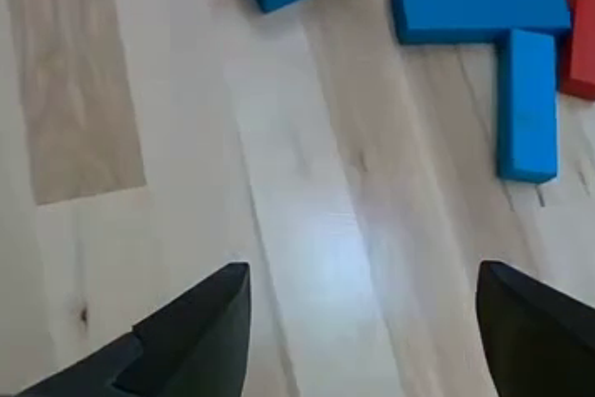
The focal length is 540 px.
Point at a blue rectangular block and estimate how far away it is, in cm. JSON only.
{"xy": [527, 132], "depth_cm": 25.6}
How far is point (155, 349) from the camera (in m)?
0.069
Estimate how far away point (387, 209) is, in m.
0.249
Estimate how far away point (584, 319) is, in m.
0.078
